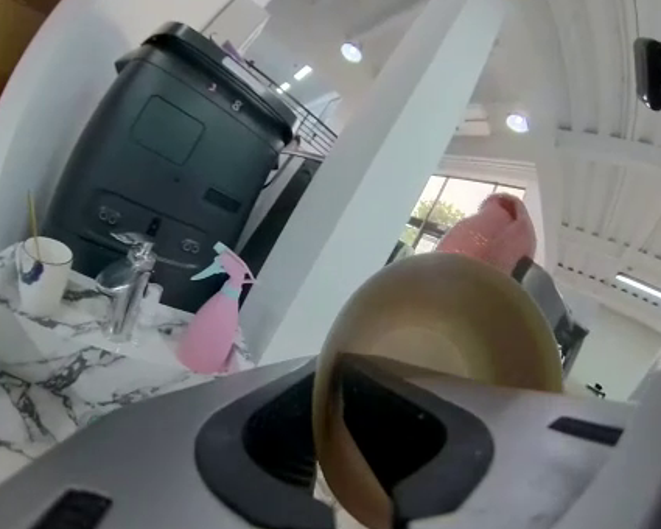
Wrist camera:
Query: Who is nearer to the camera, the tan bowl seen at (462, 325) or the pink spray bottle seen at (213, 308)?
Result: tan bowl
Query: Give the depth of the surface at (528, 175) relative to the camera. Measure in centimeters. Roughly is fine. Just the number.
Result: 322
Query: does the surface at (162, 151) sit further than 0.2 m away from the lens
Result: yes
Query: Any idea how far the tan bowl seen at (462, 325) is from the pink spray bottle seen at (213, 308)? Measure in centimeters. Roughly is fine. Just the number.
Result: 35
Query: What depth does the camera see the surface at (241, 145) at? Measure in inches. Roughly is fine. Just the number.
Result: 24
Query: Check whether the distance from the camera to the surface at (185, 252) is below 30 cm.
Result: no
